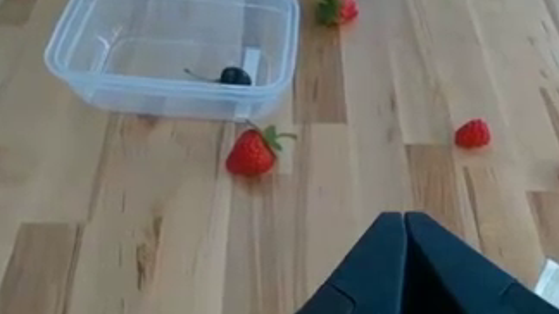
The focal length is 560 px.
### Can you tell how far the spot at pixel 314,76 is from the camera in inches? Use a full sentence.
The depth of the spot at pixel 314,76 is 19.0 in.

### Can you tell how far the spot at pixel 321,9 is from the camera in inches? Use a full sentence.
The depth of the spot at pixel 321,9 is 20.5 in.

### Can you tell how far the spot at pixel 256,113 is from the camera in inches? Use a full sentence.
The depth of the spot at pixel 256,113 is 17.7 in.

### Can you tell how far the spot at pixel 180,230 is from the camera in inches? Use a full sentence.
The depth of the spot at pixel 180,230 is 15.4 in.

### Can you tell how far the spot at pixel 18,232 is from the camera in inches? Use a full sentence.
The depth of the spot at pixel 18,232 is 15.2 in.

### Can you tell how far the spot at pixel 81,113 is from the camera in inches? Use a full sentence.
The depth of the spot at pixel 81,113 is 17.5 in.

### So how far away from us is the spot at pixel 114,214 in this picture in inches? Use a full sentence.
In this image, the depth of the spot at pixel 114,214 is roughly 15.6 in.

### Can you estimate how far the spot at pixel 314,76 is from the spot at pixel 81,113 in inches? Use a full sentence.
The estimated distance from the spot at pixel 314,76 to the spot at pixel 81,113 is 7.4 in.

